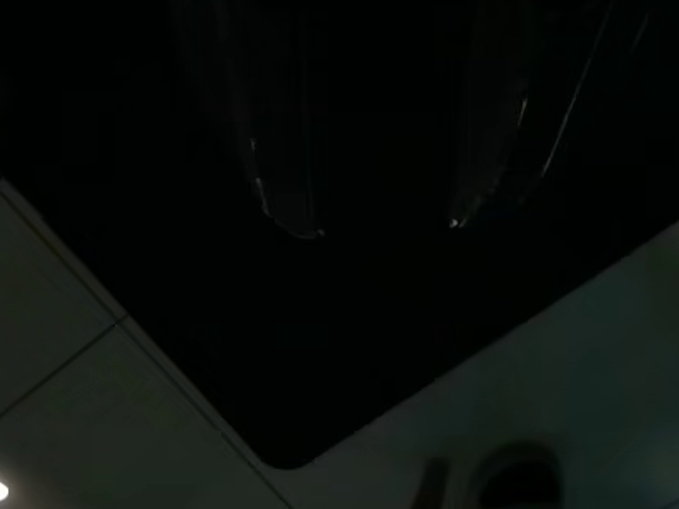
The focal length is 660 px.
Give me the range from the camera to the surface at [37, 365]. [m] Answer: 0.730 m
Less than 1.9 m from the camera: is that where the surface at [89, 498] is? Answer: Yes
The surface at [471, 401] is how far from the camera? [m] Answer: 0.689 m
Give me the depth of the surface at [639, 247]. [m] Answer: 0.627 m
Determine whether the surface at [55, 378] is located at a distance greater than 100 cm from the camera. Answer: No
